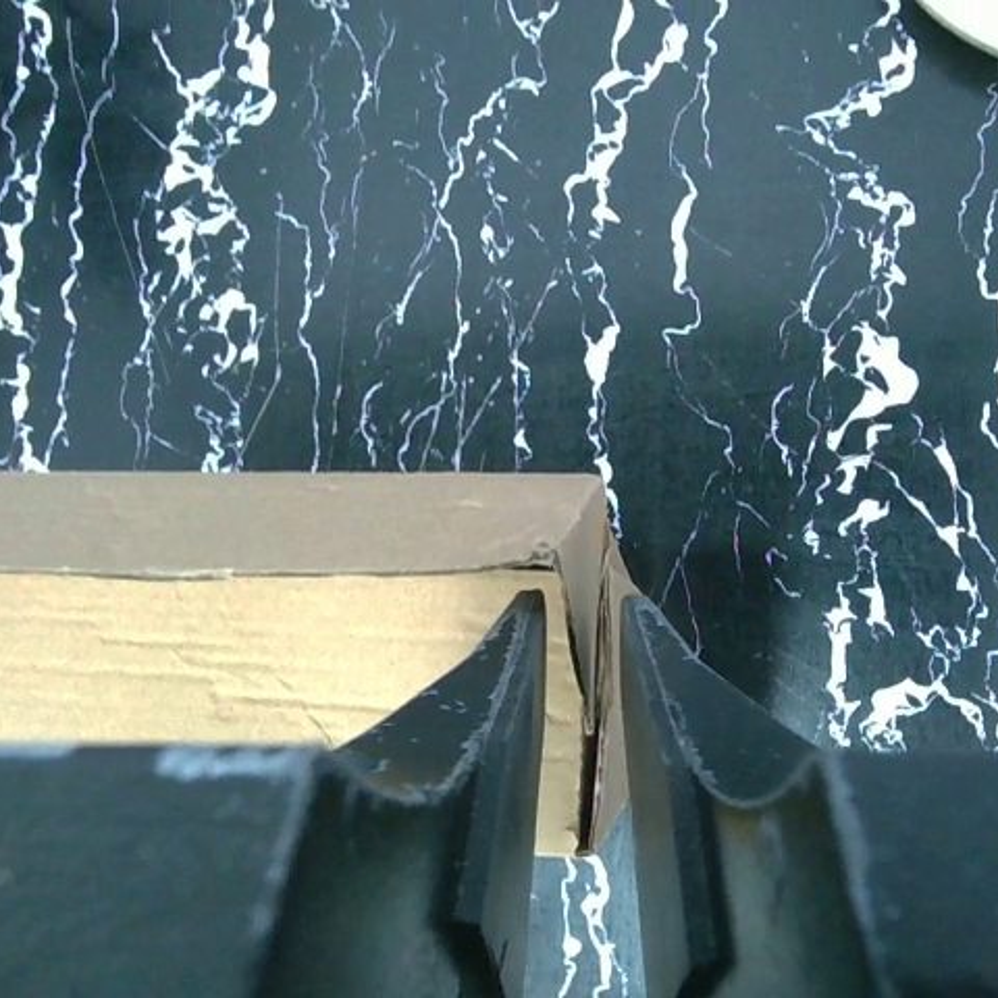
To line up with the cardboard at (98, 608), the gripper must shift left.
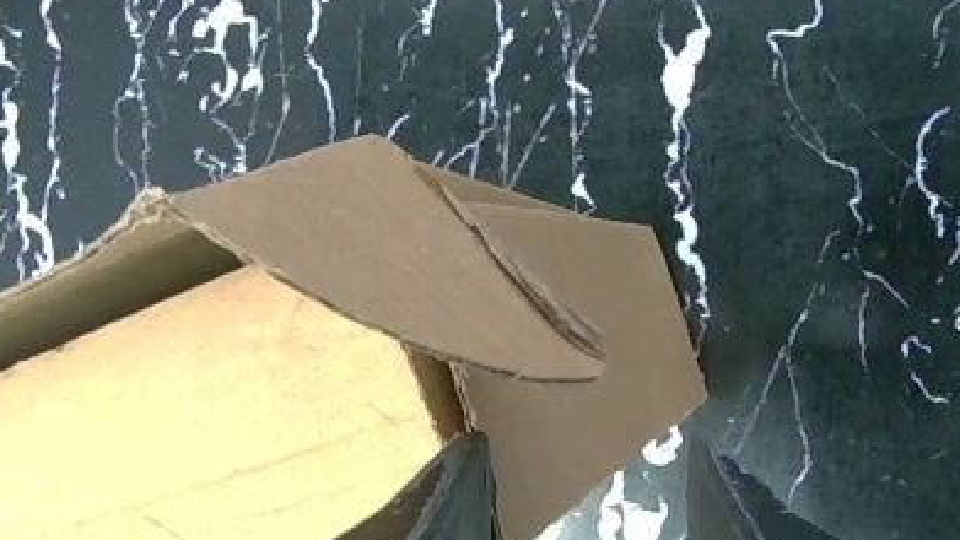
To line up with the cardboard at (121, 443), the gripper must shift left.
